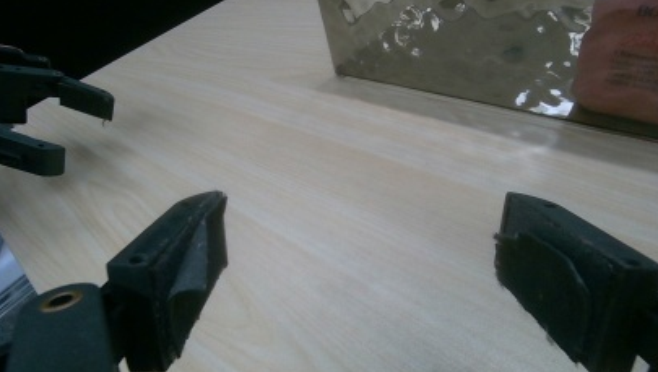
Given the spot at pixel (143, 247) and the spot at pixel (286, 327), return the one farther from the camera. -> The spot at pixel (286, 327).
Please tell me whether the spot at pixel (366, 330) or the spot at pixel (549, 301) is farther from the camera. -> The spot at pixel (366, 330).
Is the spot at pixel (595, 246) farther from the camera than the spot at pixel (595, 116)? (yes/no) -> No.
I'd like the distance from the camera to the spot at pixel (408, 98). (in m) -> About 0.269m.
